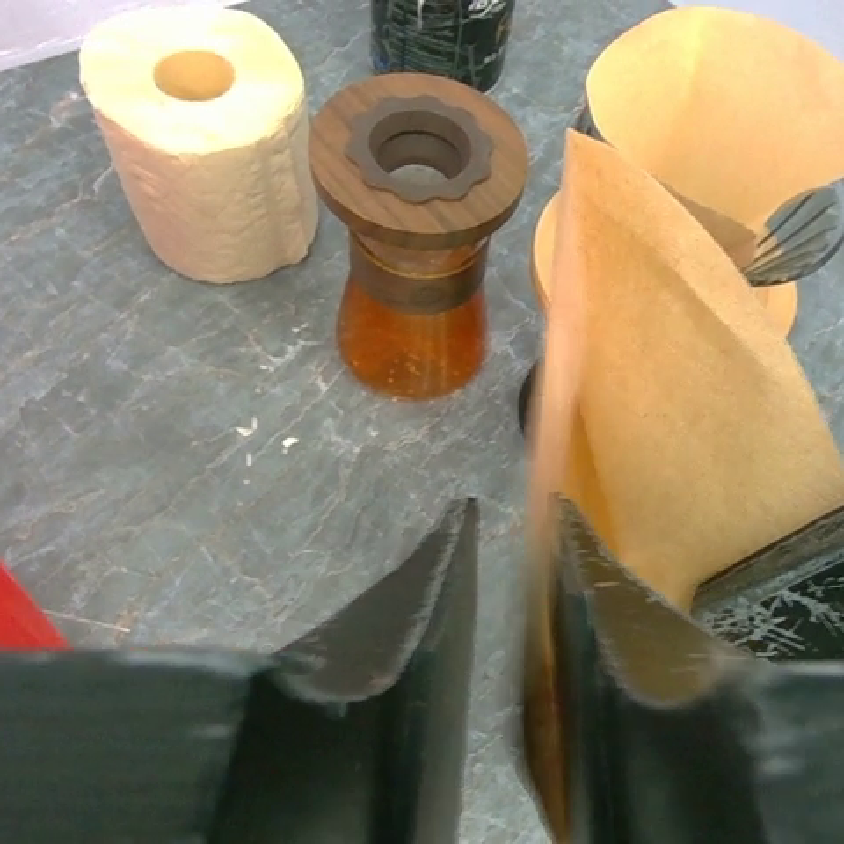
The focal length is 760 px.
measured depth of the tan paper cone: 304 mm
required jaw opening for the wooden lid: 97 mm
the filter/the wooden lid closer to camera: The filter
